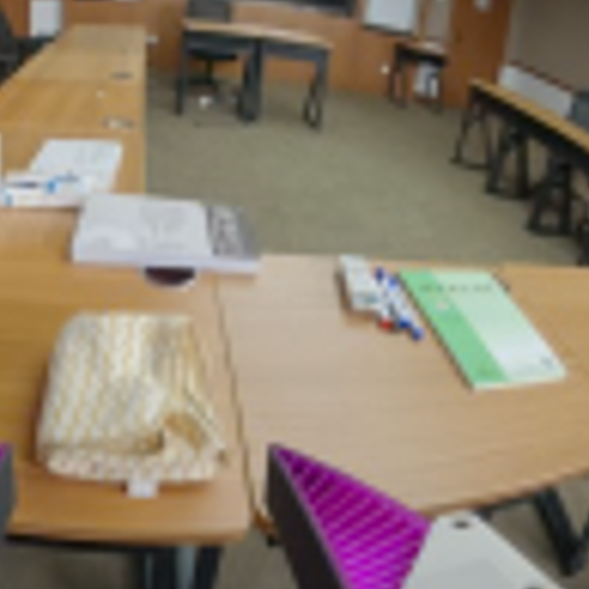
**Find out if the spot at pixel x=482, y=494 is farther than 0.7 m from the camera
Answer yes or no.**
no

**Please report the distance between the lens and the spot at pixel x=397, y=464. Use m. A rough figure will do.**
around 0.6 m

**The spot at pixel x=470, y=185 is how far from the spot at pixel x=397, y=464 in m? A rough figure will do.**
around 3.8 m

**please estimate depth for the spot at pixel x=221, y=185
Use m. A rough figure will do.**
around 3.0 m

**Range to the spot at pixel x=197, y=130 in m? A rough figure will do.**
around 3.8 m

